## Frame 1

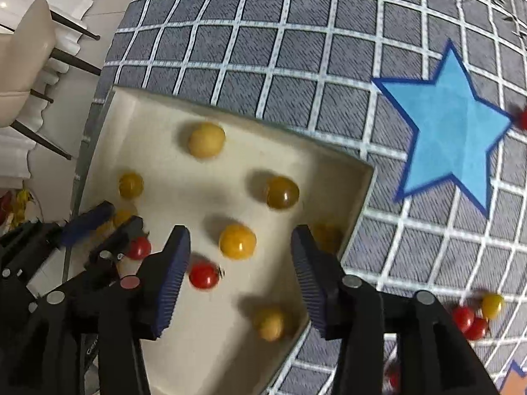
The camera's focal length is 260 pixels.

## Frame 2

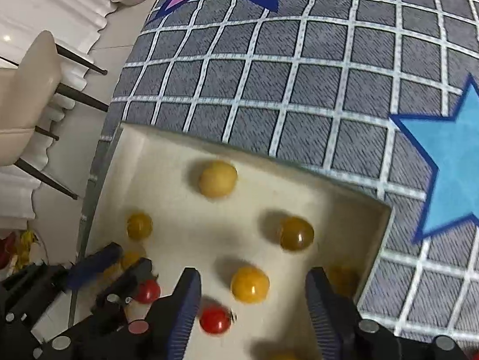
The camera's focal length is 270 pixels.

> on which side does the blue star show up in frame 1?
right
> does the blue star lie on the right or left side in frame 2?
right
